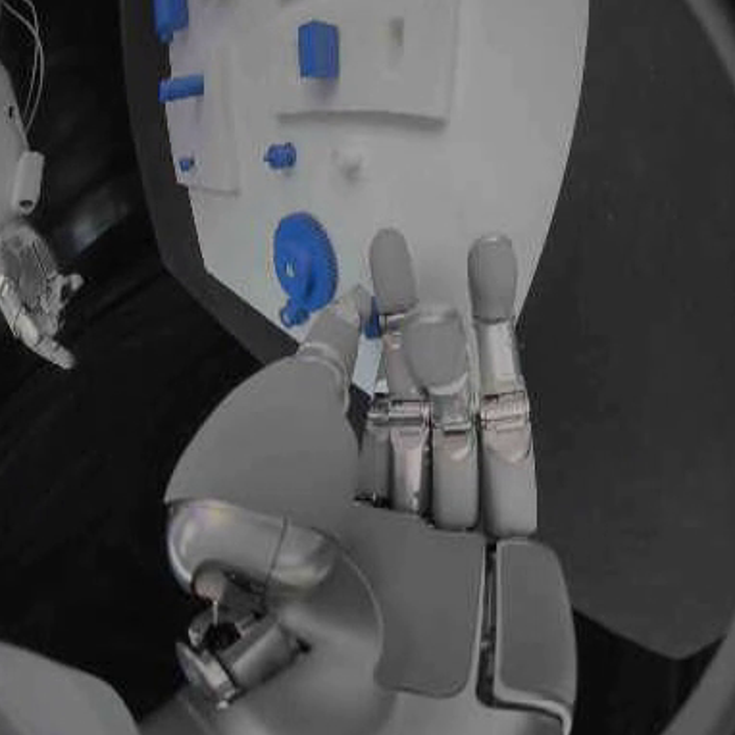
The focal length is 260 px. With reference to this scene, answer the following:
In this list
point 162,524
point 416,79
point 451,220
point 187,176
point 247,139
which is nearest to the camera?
point 416,79

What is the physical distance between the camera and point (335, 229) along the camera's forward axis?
15.9 centimetres

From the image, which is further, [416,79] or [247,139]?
[247,139]

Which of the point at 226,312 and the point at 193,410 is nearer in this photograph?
the point at 226,312

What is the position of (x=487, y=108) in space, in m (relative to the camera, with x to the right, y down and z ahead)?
(0.051, -0.084, 0.081)

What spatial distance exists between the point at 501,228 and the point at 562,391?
0.268ft

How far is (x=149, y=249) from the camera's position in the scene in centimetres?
102.5

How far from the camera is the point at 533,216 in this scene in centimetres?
9.3

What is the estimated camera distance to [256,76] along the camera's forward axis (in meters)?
0.126

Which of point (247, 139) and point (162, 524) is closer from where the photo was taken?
point (247, 139)

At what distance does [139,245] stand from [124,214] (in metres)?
0.181

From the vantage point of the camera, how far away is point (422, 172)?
11.1 cm

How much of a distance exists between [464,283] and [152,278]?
1567 mm

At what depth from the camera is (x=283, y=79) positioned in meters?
0.112

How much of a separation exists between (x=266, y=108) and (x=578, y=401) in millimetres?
246

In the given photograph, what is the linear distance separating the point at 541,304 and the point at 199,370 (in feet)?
2.809

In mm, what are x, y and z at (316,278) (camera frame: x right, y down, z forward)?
(-34, -49, 172)

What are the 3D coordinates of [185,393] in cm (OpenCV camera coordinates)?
(-53.3, 6.6, 65.5)

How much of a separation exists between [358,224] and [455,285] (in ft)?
0.207

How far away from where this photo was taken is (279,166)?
0.465ft

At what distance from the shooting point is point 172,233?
0.393 metres

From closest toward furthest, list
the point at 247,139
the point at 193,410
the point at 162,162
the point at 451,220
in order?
1. the point at 451,220
2. the point at 247,139
3. the point at 162,162
4. the point at 193,410

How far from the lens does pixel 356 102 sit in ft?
0.330
